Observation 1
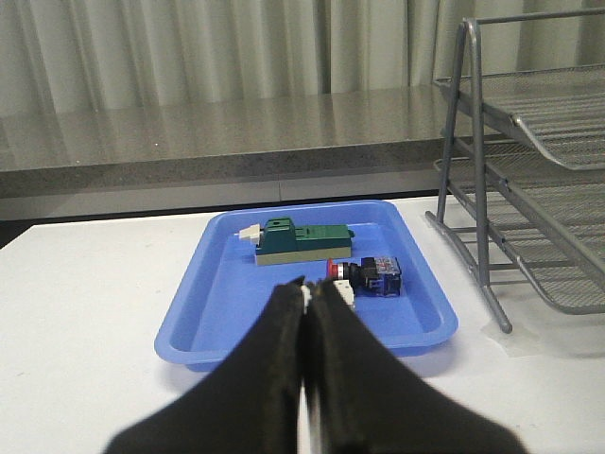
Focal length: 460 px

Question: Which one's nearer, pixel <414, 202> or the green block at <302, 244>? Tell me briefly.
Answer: The green block at <302, 244>.

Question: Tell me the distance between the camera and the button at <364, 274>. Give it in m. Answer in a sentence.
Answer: It's about 0.482 metres away.

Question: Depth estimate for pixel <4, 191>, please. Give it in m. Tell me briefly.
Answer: Depth: 0.750 metres.

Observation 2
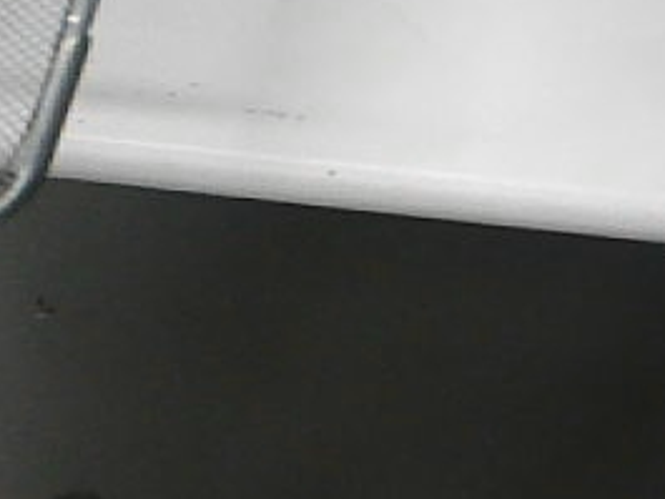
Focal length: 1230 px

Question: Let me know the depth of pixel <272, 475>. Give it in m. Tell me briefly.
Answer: Roughly 1.135 metres.

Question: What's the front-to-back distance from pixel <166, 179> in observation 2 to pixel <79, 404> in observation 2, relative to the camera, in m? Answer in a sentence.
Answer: It's 0.764 metres farther away.

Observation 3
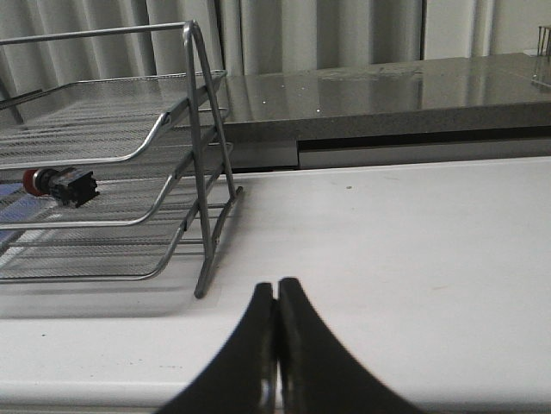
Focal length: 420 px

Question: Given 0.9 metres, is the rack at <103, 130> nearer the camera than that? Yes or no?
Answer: yes

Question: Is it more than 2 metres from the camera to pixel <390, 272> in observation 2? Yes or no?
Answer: no

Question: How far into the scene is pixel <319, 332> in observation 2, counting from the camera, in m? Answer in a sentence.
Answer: Its depth is about 1.171 metres.

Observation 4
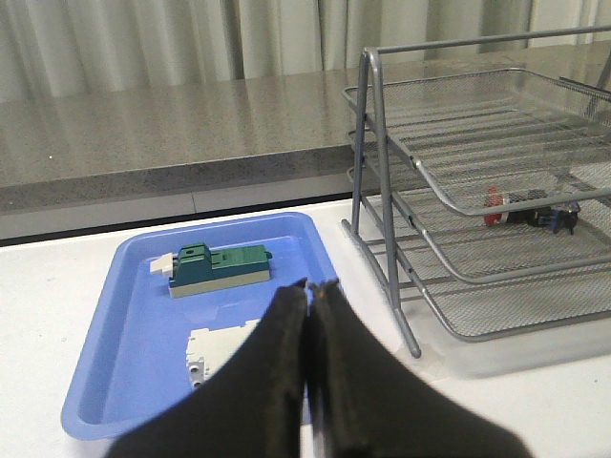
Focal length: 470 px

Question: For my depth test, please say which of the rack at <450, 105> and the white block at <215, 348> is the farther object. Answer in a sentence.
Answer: That would be the rack.

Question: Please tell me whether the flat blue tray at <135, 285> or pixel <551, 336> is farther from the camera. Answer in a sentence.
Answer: That's the flat blue tray at <135, 285>.

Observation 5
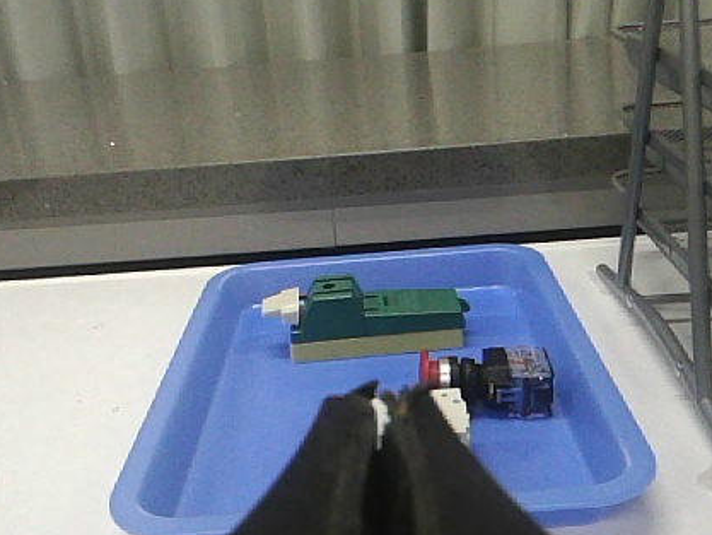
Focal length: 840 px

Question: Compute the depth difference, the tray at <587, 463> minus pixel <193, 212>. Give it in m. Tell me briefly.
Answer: Something like -0.308 metres.

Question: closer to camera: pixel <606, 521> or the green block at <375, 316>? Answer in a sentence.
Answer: Pixel <606, 521> is nearer.

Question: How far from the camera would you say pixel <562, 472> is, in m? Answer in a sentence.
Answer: The camera is 0.436 metres from pixel <562, 472>.

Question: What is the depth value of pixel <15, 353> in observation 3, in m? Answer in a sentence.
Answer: I'd say 0.400 metres.

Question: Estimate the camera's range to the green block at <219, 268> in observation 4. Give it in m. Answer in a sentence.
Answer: I'd estimate 0.551 metres.

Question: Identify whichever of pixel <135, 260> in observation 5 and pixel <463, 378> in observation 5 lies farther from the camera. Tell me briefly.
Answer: Farther: pixel <135, 260> in observation 5

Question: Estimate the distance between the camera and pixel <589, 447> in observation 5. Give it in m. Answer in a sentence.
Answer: I'd estimate 0.442 metres.

